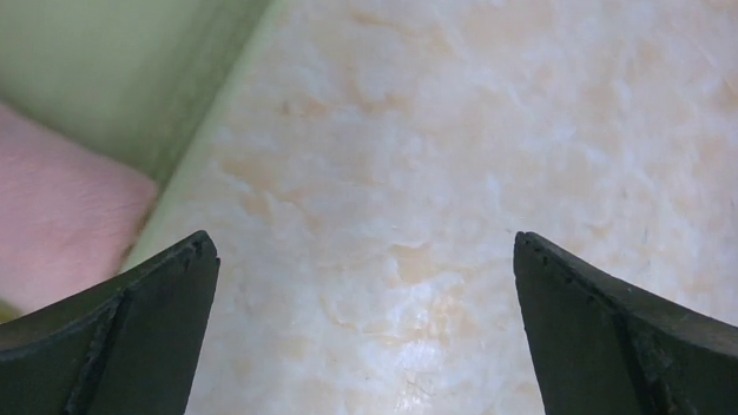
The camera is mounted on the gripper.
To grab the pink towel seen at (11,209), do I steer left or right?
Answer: left
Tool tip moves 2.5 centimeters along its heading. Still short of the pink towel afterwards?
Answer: yes
